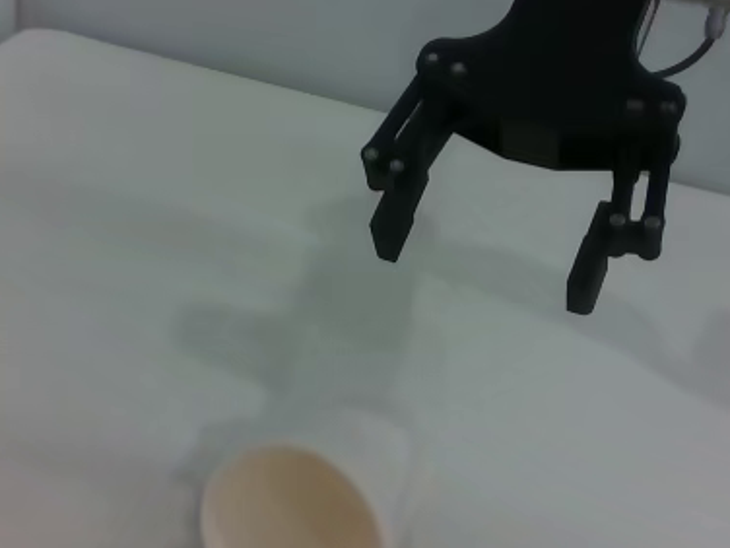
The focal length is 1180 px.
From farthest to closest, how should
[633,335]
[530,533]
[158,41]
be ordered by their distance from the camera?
1. [158,41]
2. [633,335]
3. [530,533]

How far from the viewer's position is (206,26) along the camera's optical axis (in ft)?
2.924

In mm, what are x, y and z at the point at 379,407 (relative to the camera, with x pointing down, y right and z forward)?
(63, 7, 561)

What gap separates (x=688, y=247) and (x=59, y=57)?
1.541ft

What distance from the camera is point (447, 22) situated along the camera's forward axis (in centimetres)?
85.8

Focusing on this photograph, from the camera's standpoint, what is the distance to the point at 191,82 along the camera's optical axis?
88.2 cm

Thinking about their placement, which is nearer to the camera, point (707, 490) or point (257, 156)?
point (707, 490)

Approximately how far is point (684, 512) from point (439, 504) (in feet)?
0.381

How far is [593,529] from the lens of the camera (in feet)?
1.693

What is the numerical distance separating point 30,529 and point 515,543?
0.197 meters

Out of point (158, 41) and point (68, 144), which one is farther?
point (158, 41)

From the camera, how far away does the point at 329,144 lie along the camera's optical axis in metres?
0.832

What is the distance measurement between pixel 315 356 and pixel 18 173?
0.763 ft

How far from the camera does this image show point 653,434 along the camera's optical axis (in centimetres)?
59.4

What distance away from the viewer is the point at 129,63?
889mm

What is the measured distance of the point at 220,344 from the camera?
1.900 feet

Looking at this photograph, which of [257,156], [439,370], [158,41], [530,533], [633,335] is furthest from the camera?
[158,41]

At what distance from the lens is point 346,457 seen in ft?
1.652

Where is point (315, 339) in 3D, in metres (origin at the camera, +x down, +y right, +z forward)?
(0.033, -0.025, 0.604)

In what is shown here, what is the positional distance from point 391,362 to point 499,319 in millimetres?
91

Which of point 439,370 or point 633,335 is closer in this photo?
point 439,370

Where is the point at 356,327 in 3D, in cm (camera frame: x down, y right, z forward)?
(2.8, -0.5, 62.2)

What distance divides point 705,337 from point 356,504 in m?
0.296
